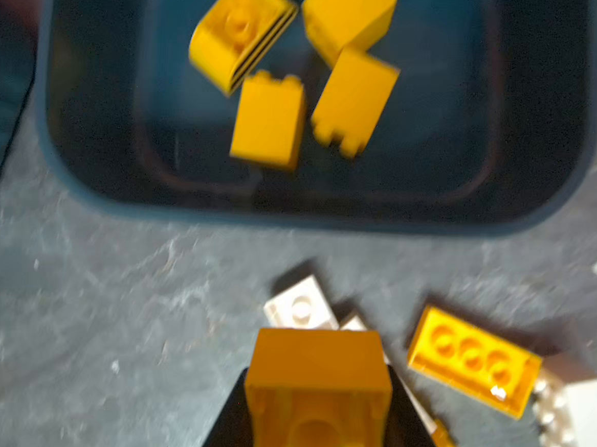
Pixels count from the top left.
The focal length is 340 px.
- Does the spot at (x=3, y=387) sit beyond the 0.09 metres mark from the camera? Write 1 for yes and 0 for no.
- 1
